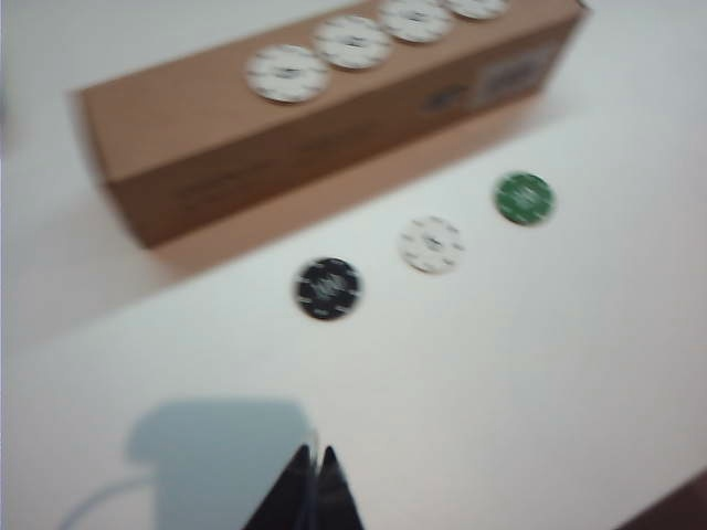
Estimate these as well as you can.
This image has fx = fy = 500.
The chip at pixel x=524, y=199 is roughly 0.040 m across.
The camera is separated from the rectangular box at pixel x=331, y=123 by 0.276 m.
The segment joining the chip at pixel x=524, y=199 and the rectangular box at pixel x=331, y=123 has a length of 0.137 m.
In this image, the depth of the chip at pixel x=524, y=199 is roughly 0.327 m.
